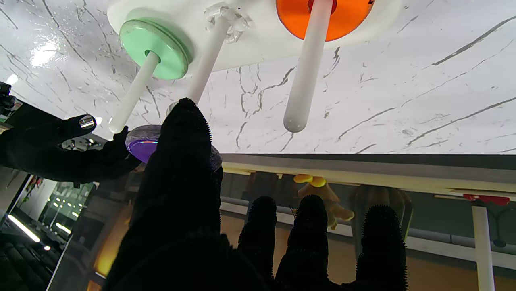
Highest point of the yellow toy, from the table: 8.4 centimeters
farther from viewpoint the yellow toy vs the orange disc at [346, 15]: the yellow toy
